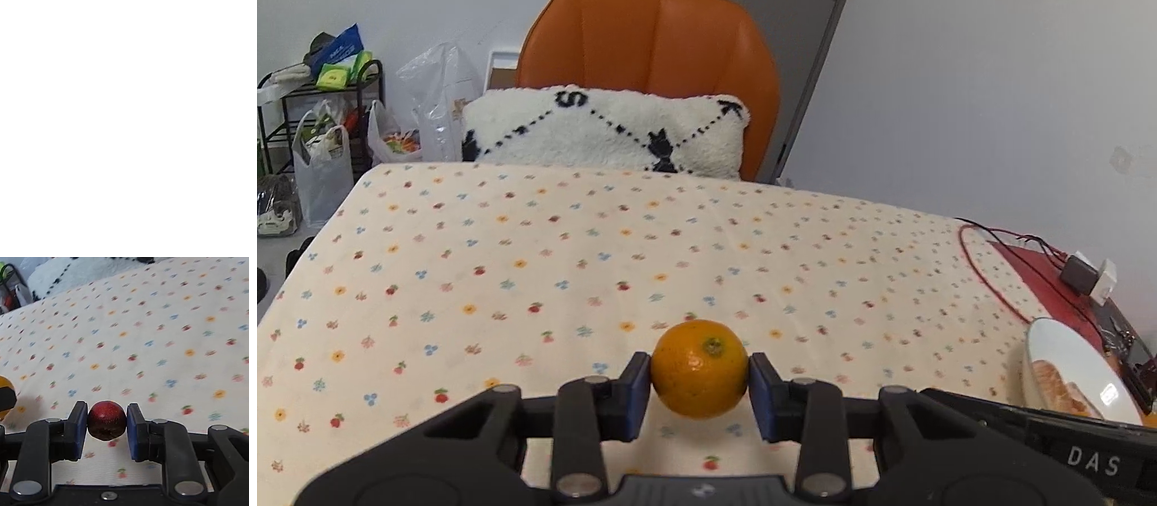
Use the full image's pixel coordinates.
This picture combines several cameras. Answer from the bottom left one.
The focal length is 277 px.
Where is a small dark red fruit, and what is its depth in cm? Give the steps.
Pixel: (107, 419)
Opposite edges: (106, 400), (106, 441)
Span in the image = 441 − 400 = 41 px
Real span ≈ 2.0 cm
Depth = focal length × real span / span in the image = 277 × 2.0 / 41 = 13.5 cm
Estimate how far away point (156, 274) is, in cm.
35.9
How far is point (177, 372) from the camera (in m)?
0.215
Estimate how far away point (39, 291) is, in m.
0.693
